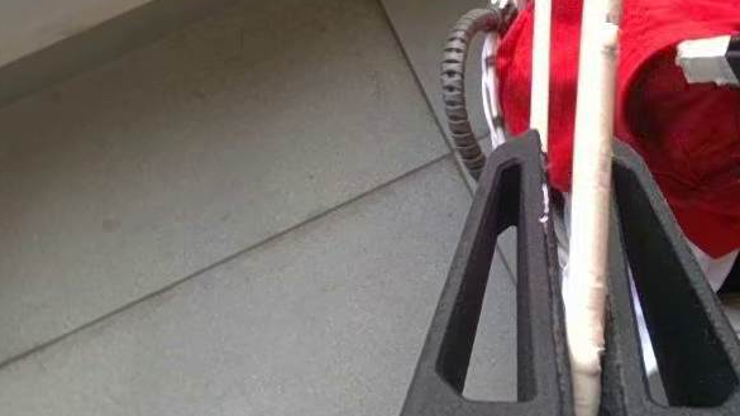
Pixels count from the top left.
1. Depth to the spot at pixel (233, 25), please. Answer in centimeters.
about 91.1 centimeters
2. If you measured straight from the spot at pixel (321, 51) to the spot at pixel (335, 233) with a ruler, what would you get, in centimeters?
about 19.5 centimeters
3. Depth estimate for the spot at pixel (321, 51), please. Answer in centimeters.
about 89.8 centimeters
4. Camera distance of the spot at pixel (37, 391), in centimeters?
about 89.6 centimeters
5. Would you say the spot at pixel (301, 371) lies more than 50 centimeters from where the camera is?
yep
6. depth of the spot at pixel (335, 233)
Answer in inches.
about 34.6 inches
